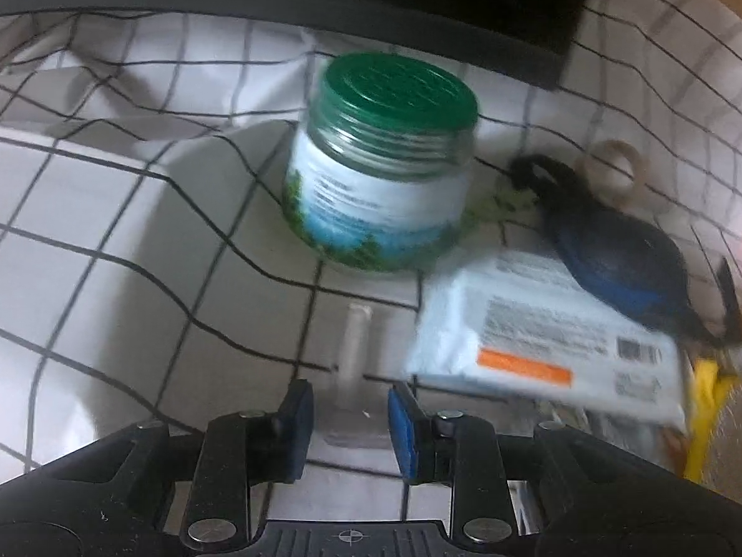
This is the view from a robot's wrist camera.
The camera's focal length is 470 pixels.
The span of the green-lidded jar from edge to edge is 2.9 in.
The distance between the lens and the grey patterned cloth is 5.7 in.
